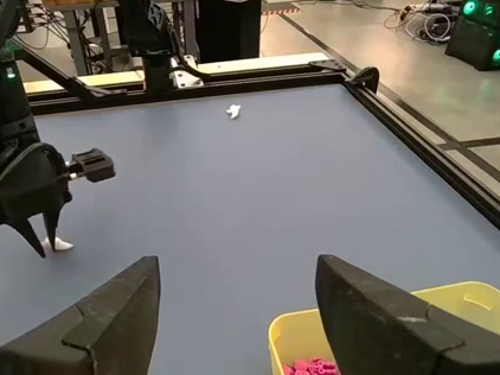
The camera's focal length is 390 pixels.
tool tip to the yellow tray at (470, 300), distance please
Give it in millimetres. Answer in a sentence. The yellow tray at (470, 300) lies roughly 292 mm from the fingertips.
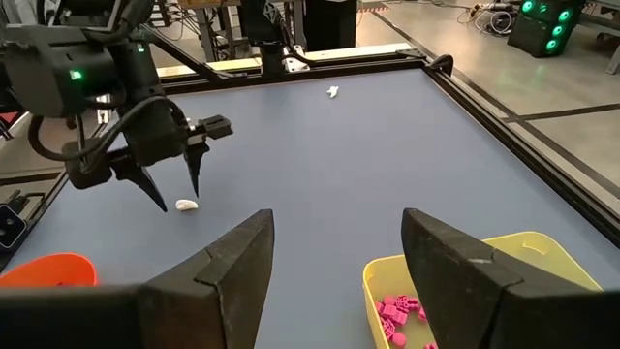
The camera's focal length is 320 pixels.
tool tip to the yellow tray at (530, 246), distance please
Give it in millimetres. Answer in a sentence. The yellow tray at (530, 246) lies roughly 291 mm from the fingertips.
